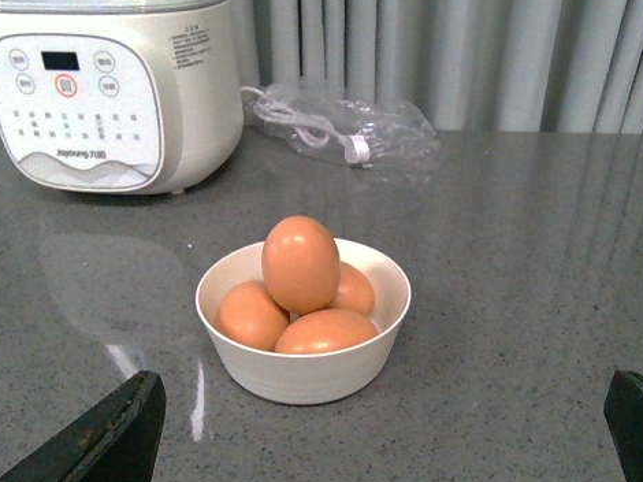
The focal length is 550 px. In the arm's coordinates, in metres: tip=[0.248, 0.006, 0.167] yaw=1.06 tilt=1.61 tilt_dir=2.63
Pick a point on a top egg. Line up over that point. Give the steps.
Top egg: pixel (300, 264)
Going straight down, the gripper lands: below the picture
Offset right in the picture ≈ -0.025 m
Offset up in the picture ≈ 0.167 m
Picture right, in the arm's axes = (cos(yaw), sin(yaw)) = (cos(1.06), sin(1.06)) = (0.489, 0.872)
Picture up, in the arm's axes = (-sin(yaw), cos(yaw)) = (-0.872, 0.489)
Move = offset right × picture right + offset up × picture up = -0.025 × (0.489, 0.872) + 0.167 × (-0.872, 0.489) = (-0.158, 0.060) m
New position = tip + move = (0.248, 0.006) + (-0.158, 0.060) = (0.090, 0.066) m
Length of the move = √((-0.158)² + 0.060²) = 0.169 m
Lined up before the move (within 0.02 m)? 0.169 ≥ 0.02, so no
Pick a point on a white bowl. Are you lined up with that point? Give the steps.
White bowl: pixel (304, 373)
Going straight down, the gripper lands: below the picture
Offset right in the picture ≈ -0.023 m
Offset up in the picture ≈ 0.129 m
Picture right, in the arm's axes = (cos(yaw), sin(yaw)) = (cos(1.06), sin(1.06)) = (0.489, 0.872)
Picture up, in the arm's axes = (-sin(yaw), cos(yaw)) = (-0.872, 0.489)
Move = offset right × picture right + offset up × picture up = -0.023 × (0.489, 0.872) + 0.129 × (-0.872, 0.489) = (-0.124, 0.043) m
New position = tip + move = (0.248, 0.006) + (-0.124, 0.043) = (0.124, 0.049) m
Length of the move = √((-0.124)² + 0.043²) = 0.131 m
Lined up (within 0.02 m)? 0.131 ≥ 0.02, so no
